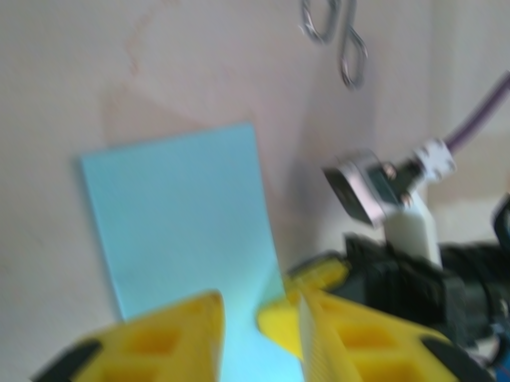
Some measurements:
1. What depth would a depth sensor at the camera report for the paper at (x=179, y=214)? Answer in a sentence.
Measured from the camera, the paper at (x=179, y=214) is 14.6 centimetres away.
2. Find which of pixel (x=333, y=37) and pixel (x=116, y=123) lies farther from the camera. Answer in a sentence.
Of the pair pixel (x=333, y=37) and pixel (x=116, y=123), the one farther out is pixel (x=333, y=37).
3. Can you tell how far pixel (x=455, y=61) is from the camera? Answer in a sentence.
Pixel (x=455, y=61) sits 56.3 centimetres from the camera.
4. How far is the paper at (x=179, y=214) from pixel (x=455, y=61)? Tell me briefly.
Straight-line distance, the paper at (x=179, y=214) to pixel (x=455, y=61): 62.7 centimetres.
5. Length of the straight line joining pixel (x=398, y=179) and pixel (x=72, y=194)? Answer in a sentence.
The real-world distance between pixel (x=398, y=179) and pixel (x=72, y=194) is approximately 15.5 centimetres.
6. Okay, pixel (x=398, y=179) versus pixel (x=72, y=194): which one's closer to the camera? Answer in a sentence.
Between pixel (x=398, y=179) and pixel (x=72, y=194), the one that comes first in depth is pixel (x=72, y=194).
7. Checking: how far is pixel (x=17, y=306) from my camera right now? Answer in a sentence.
From where the picture was taken, pixel (x=17, y=306) is about 9.9 centimetres away.
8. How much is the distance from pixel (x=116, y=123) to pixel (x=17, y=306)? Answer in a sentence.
The distance of pixel (x=116, y=123) from pixel (x=17, y=306) is about 7.0 centimetres.
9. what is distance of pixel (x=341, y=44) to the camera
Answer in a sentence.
Relative to the camera, pixel (x=341, y=44) sits at a depth of 26.3 centimetres.
